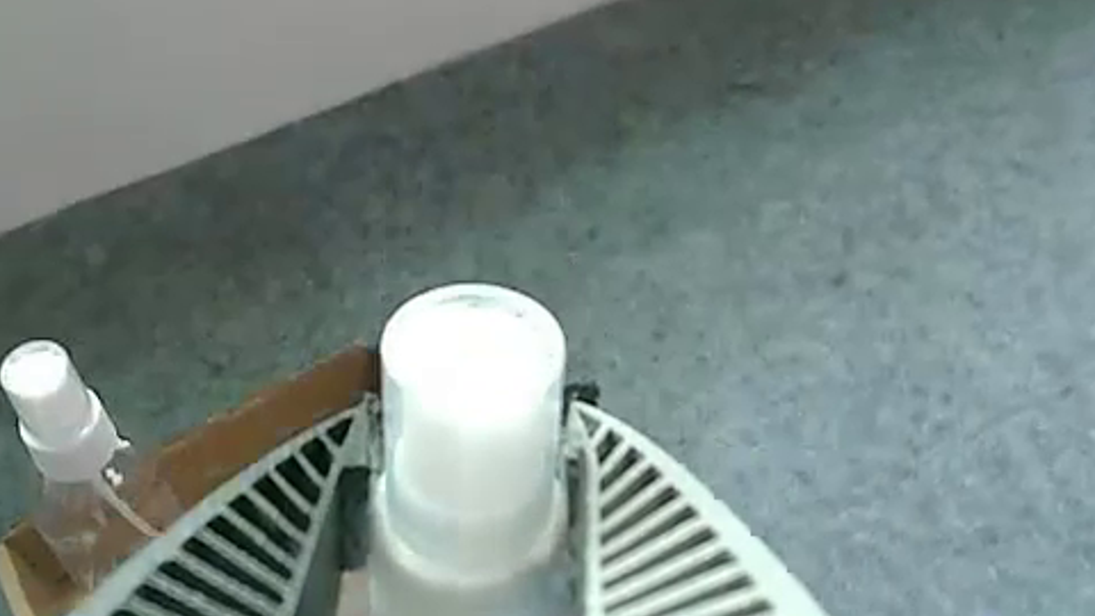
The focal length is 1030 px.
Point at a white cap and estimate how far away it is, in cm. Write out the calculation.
Location: (65, 427)
Edges: (18, 430), (94, 393)
Apparent span = sqrt((94 - 18)^2 + (430 - 393)^2) = 85 px
Real span ≈ 2.2 cm
Depth = focal length * real span / apparent span = 1030 * 2.2 / 85 = 26.7 cm
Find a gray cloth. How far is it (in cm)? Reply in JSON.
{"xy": [820, 190], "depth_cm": 49.4}
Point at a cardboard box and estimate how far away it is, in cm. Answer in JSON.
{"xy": [211, 452], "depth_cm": 37.4}
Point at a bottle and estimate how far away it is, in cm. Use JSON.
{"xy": [106, 503], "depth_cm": 29.7}
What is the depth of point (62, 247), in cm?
48.0
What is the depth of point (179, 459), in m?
0.37
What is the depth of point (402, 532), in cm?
12.2
